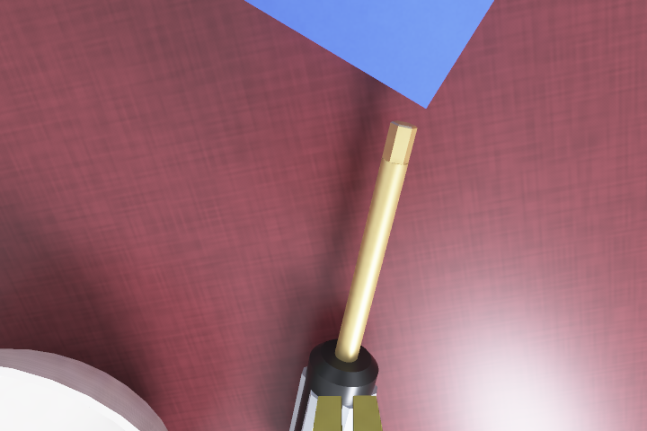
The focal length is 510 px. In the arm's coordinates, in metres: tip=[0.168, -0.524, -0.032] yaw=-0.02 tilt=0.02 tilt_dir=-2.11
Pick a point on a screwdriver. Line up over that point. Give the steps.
Screwdriver: pixel (345, 356)
Spot straight below the gripper: (347, 320)
Error right in the image: about -0.001 m
Error up in the image: about -0.012 m
Image right, in the arm's axes = (cos(yaw), sin(yaw)) = (cos(-0.02), sin(-0.02)) = (1.000, -0.020)
Image up, in the arm's axes = (-sin(yaw), cos(yaw)) = (0.020, 1.000)
Move = error right * image right + error up * image up = -0.001 * (1.000, -0.020) + (-0.012) * (0.020, 1.000) = (-0.001, -0.012) m
Goal = tip + move = (0.168, -0.524) + (-0.001, -0.012) = (0.167, -0.536) m
Length of the move = sqrt((-0.001)^2 + (-0.012)^2) = 0.012 m
Already lined up (within 0.02 m)? 0.012 < 0.02, so yes
